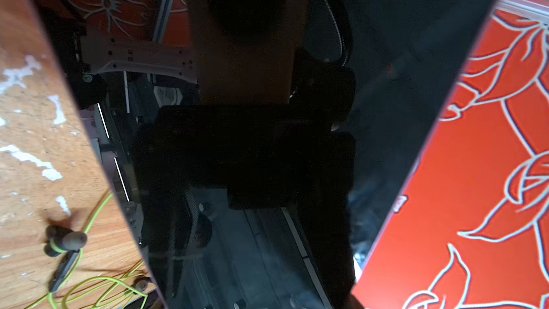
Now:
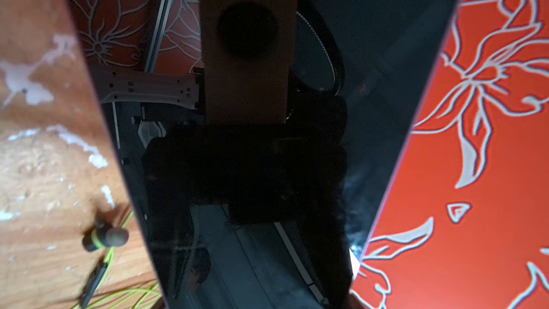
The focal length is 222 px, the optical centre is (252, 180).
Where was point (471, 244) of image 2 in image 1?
[407, 230]
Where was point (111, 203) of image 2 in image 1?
[67, 211]
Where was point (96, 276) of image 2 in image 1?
[58, 278]
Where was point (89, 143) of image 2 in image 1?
[42, 159]
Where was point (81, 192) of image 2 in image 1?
[35, 203]
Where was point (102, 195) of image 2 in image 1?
[57, 204]
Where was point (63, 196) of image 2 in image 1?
[17, 208]
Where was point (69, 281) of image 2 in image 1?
[26, 286]
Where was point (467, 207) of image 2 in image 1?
[405, 198]
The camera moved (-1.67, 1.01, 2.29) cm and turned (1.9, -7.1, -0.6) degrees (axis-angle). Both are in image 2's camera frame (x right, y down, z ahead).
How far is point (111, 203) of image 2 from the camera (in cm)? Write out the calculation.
In image 1: (67, 211)
Lens distortion: small
With the camera's turn undone = (67, 211) rotated by (-1.9, 7.1, 0.6) degrees = (108, 214)
Parallax in y = 214 - 203 = 11 px
Pixels from centre = 214 - 180 = 34 px
Depth = (focal length * move down - pixels from centre * move ahead) / parallax = (222 * 1.01 - 34 * 2.29) / 11 = (224.22 - 77.86) / 11 = 146.36 / 11 = 13.3 cm
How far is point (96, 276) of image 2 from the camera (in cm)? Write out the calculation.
In image 1: (58, 278)
Lens distortion: small
With the camera's turn undone = (58, 278) rotated by (-1.9, 7.1, 0.6) degrees = (99, 276)
Parallax in x = 99 - 96 = 3 px, too small to triangulate
Depth by eye: about 15.5 cm
